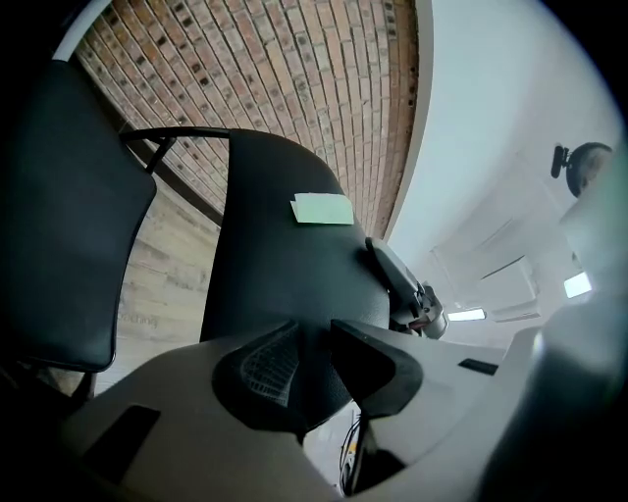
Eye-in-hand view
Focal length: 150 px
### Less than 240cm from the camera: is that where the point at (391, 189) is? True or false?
true

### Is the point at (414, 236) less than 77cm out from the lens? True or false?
false

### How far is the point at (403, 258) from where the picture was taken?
243cm

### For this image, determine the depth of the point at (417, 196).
101cm

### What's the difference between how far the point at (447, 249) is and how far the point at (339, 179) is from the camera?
138cm

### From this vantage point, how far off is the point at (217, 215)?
89cm

